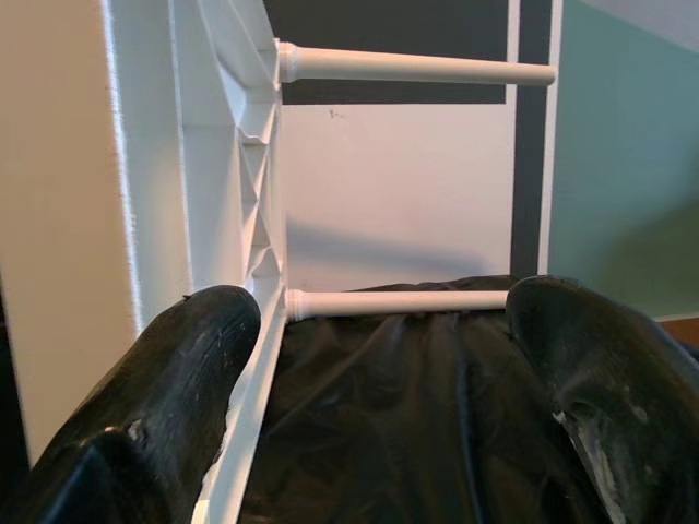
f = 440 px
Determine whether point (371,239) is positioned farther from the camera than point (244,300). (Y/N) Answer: Y.
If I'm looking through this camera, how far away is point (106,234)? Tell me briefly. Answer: About 11.4cm.
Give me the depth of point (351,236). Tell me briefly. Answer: Point (351,236) sits about 87.5cm away.
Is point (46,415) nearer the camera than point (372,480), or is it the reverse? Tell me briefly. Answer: That would be point (46,415).
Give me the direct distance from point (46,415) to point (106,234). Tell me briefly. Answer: The distance is about 5.6cm.
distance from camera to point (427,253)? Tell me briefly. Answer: Close to 89.9cm.
